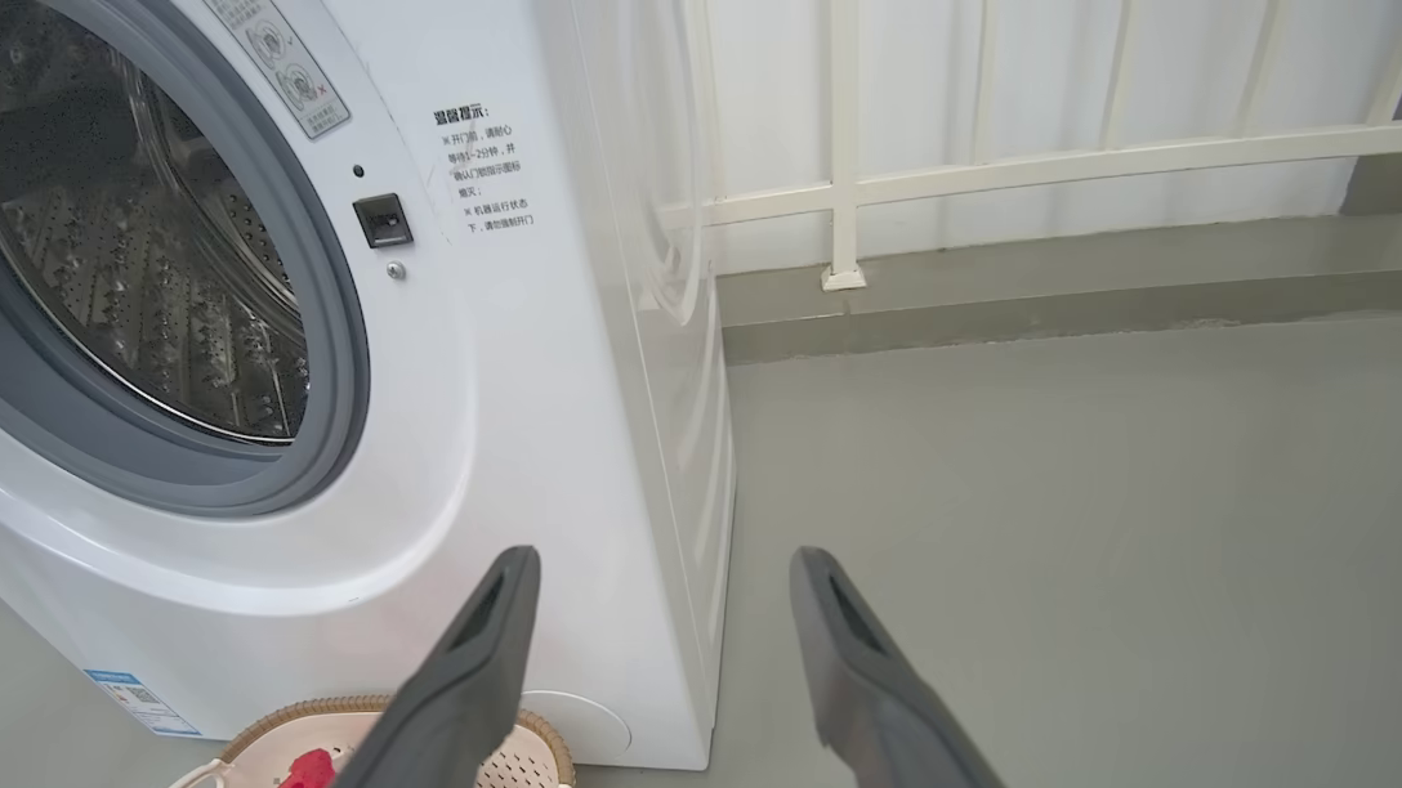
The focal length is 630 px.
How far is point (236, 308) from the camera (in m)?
0.638
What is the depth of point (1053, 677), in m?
0.528
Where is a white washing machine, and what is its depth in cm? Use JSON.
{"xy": [361, 349], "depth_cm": 34.3}
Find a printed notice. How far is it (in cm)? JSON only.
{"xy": [474, 133], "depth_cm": 25.2}
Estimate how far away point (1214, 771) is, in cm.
44.0
